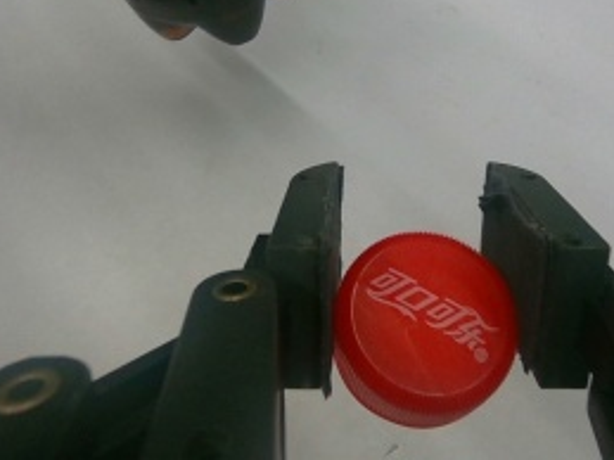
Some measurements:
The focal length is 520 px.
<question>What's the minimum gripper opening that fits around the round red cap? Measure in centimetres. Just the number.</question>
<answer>2.5</answer>
